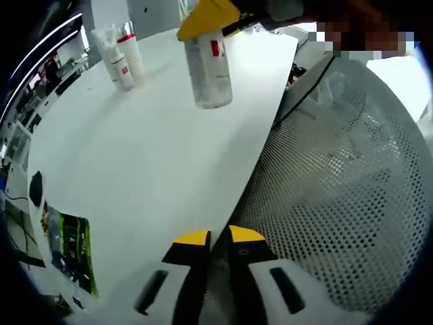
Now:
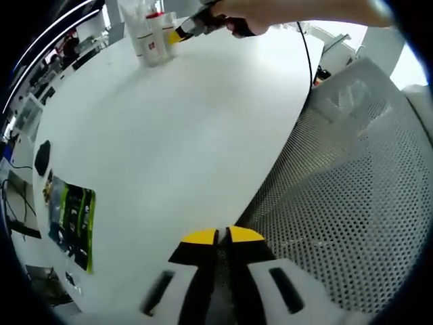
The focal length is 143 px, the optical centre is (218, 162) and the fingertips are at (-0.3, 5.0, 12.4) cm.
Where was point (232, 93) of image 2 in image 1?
[206, 103]
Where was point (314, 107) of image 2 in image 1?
[292, 106]
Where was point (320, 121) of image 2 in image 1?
[302, 119]
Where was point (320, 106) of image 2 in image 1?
[299, 104]
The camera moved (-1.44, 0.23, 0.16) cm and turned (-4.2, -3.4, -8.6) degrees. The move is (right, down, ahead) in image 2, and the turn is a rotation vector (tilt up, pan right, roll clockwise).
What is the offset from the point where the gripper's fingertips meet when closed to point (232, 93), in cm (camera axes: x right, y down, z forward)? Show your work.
Match in image 1: (206, 103)
Lens distortion: small
With the camera's turn undone = (206, 103) rotated by (4.2, 3.4, 8.6) degrees = (224, 90)
Disparity in x = 224 − 232 = -8 px, too small to triangulate
Depth ≈ 20.2 cm
Right of the camera ≈ 2.1 cm
Down from the camera ≈ -10.7 cm
Offset = (right, down, depth) − fingertips = (2.1, -10.7, 20.2) − (-0.3, 5.0, 12.4) = (2.4, -15.7, 7.8) cm
Between the fingers? no
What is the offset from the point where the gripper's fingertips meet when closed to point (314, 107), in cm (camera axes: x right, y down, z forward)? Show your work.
Match in image 1: (292, 106)
Lens distortion: too large to triangulate
Depth ≈ 20.4 cm
Right of the camera ≈ 17.4 cm
Down from the camera ≈ -10.1 cm
Offset = (right, down, depth) − fingertips = (17.4, -10.1, 20.4) − (-0.3, 5.0, 12.4) = (17.7, -15.1, 8.0) cm
Between the fingers? no
